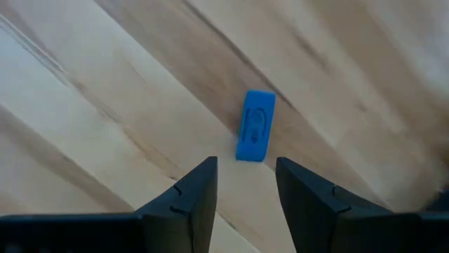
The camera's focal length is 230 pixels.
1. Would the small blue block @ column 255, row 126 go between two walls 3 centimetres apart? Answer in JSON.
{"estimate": true}
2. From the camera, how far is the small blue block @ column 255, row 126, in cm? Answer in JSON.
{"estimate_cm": 15.4}
